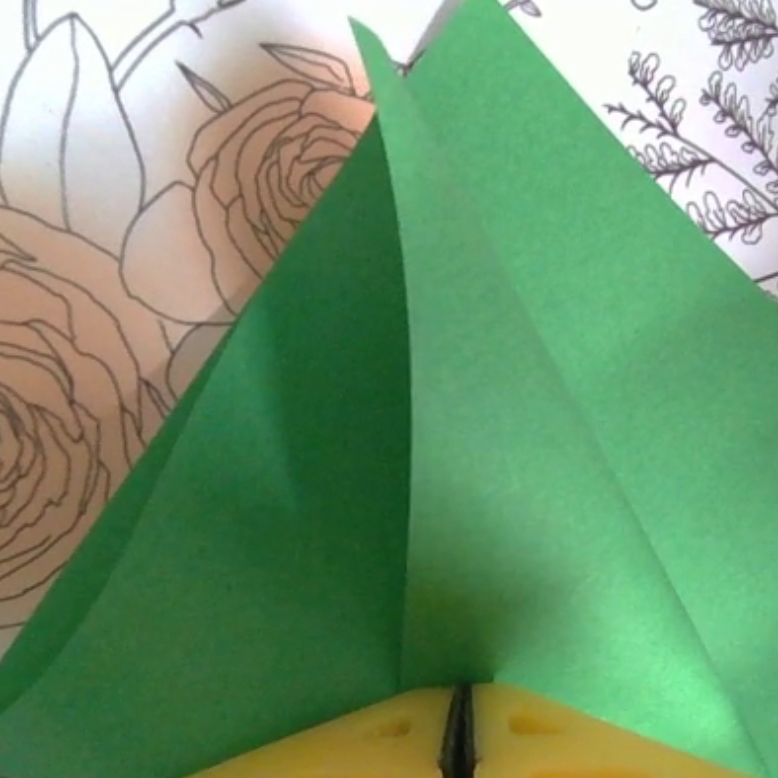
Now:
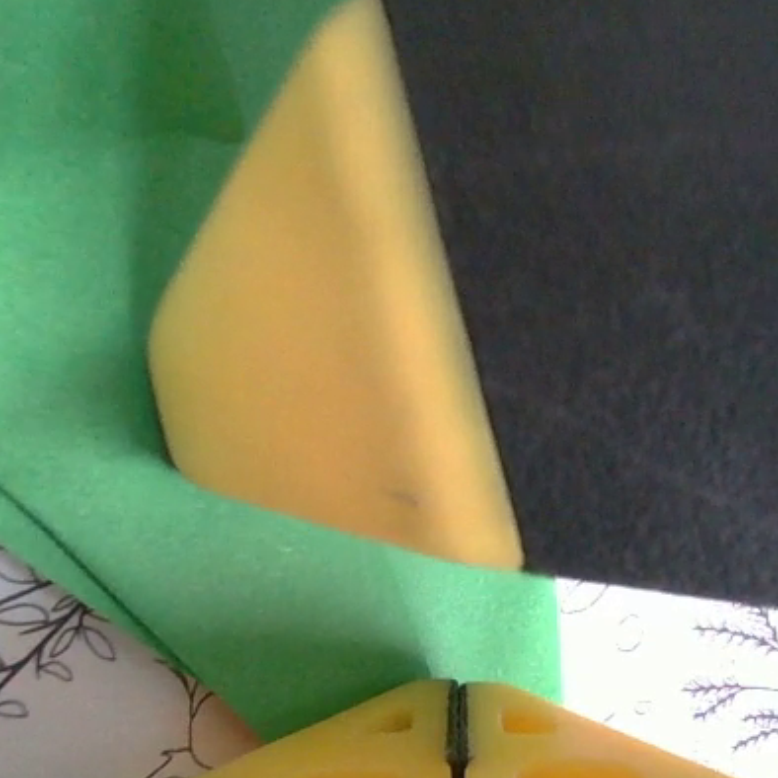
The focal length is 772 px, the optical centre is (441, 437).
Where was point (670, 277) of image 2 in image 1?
out of view
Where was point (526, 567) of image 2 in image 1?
moved
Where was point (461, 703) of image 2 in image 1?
on the gripper
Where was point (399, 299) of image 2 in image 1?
out of view
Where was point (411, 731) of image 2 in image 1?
on the gripper
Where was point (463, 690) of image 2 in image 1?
on the gripper
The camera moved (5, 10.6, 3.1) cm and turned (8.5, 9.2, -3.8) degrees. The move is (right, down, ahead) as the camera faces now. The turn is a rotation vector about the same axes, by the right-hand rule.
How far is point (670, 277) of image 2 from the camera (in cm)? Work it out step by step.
Same point in image 1: out of view, so can't triangulate
Estimated depth: about 4.2 cm
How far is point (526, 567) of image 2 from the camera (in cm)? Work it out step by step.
Same point in image 1: it moved, so can't triangulate
Estimated depth: about 4.4 cm
